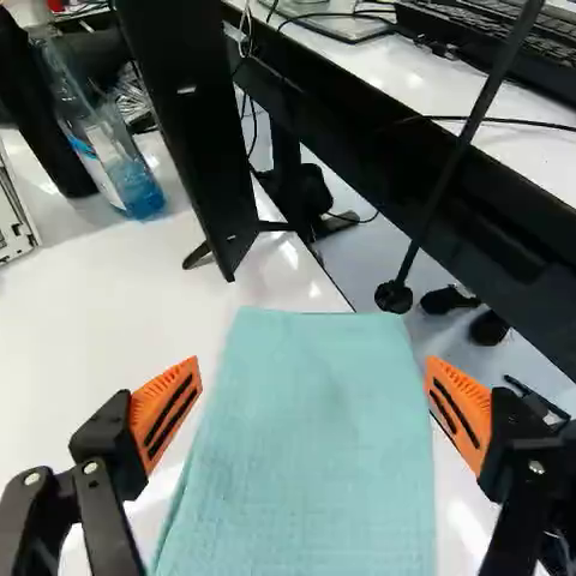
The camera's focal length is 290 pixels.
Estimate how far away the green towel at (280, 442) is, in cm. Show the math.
Actual size ≈ 19.6 cm
Opposite edges: (195, 442), (430, 442)
Size in pixels = 430 - 195 = 235 px
Depth = focal length × actual size / size in pixels = 290 × 19.6 / 235 = 24.2 cm
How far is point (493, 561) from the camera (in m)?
0.076
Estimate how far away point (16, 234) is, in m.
0.382
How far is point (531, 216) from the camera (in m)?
0.202
